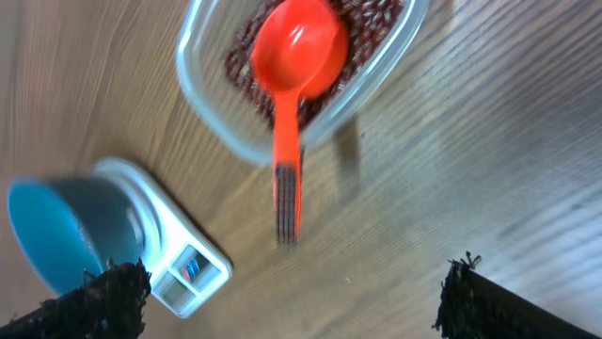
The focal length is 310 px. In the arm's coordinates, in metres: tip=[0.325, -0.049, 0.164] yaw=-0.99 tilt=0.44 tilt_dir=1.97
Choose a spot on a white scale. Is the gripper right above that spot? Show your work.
White scale: at (189, 267)
Going straight down, the gripper lands at: (391, 145)
Gap right in the picture: about -0.219 m
Gap up in the picture: about -0.180 m
Picture right, in the arm's axes = (cos(yaw), sin(yaw)) = (cos(-0.99), sin(-0.99)) = (0.549, -0.836)
Picture up, in the arm's axes = (-sin(yaw), cos(yaw)) = (0.836, 0.549)
Move = gap right * picture right + gap up * picture up = -0.219 * (0.549, -0.836) + (-0.180) * (0.836, 0.549) = (-0.271, 0.084) m
Target = tip + move = (0.325, -0.049) + (-0.271, 0.084) = (0.054, 0.035) m
Distance to move = sqrt((-0.271)^2 + 0.084^2) = 0.284 m
Lined up (within 0.02 m)? 0.284 >= 0.02, so no
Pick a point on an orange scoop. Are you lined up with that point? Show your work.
Orange scoop: at (299, 51)
Going straight down, the gripper lands at: (391, 145)
Gap right in the picture: about -0.060 m
Gap up in the picture: about 0.068 m
Picture right, in the arm's axes = (cos(yaw), sin(yaw)) = (cos(-0.99), sin(-0.99)) = (0.549, -0.836)
Picture up, in the arm's axes = (-sin(yaw), cos(yaw)) = (0.836, 0.549)
Move = gap right * picture right + gap up * picture up = -0.060 * (0.549, -0.836) + 0.068 * (0.836, 0.549) = (0.024, 0.087) m
Target = tip + move = (0.325, -0.049) + (0.024, 0.087) = (0.349, 0.038) m
Distance to move = sqrt(0.024^2 + 0.087^2) = 0.090 m
Lined up (within 0.02 m)? 0.090 >= 0.02, so no
